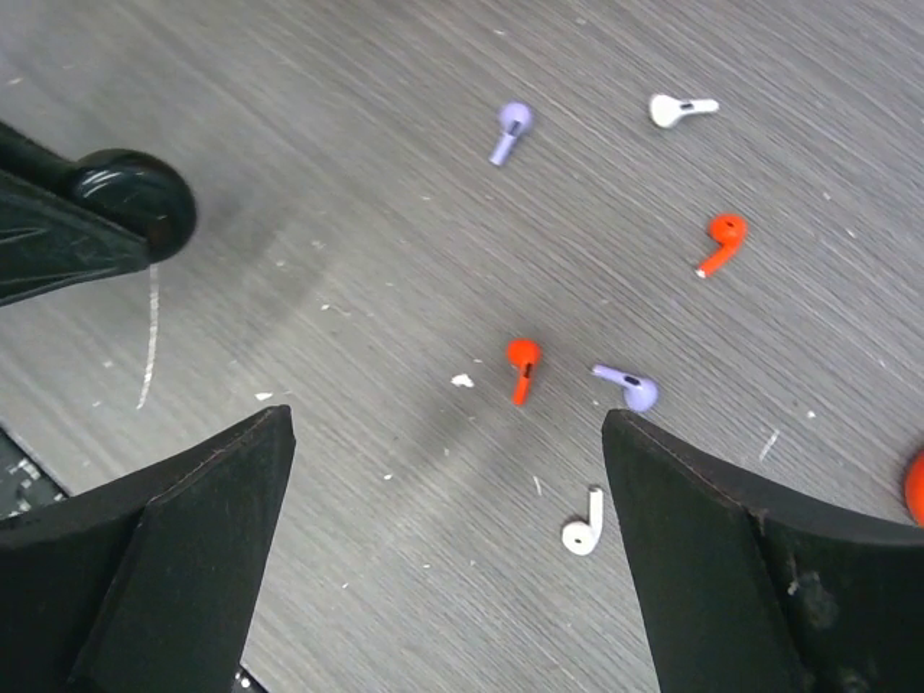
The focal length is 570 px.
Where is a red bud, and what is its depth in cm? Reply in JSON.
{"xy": [722, 238], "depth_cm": 27.4}
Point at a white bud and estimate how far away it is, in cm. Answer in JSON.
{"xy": [676, 110], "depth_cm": 27.5}
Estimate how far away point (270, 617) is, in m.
0.297
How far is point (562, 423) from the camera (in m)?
0.285
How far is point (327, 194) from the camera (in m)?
0.303
